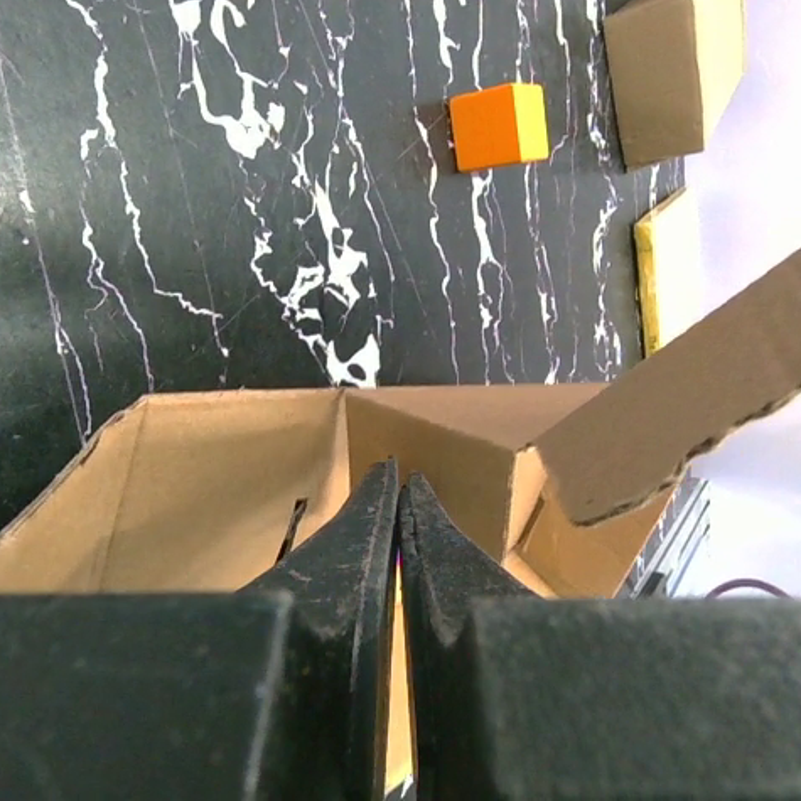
In reality, the small orange block is 3.8 centimetres wide.
A string stretched from the small orange block near x=496, y=122 to the box near x=677, y=43 would measure 21.1 centimetres.
From the viewpoint of this photo, the box near x=677, y=43 is 38.7 centimetres away.
